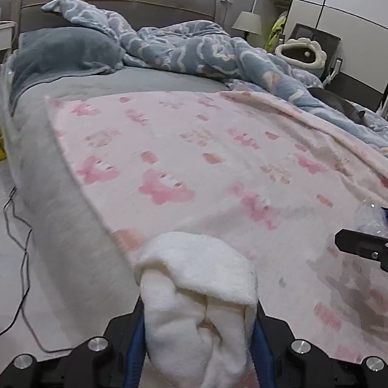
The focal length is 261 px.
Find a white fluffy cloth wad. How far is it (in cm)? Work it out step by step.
Position in the image: (201, 313)
Edges: (144, 321), (256, 305)
Size in the image = √((256 − 144)² + (321 − 305)²) = 113 px
True size ≈ 4.2 cm
Depth = focal length × true size ÷ size in the image = 261 × 4.2 ÷ 113 = 9.7 cm
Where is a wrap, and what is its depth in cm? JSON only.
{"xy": [370, 221], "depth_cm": 19.2}
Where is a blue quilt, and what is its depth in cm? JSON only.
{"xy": [201, 51], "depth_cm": 76.3}
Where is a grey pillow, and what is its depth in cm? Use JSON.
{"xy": [63, 55], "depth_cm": 63.1}
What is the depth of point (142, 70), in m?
0.803
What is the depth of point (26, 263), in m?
0.645
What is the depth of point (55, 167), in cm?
33.1
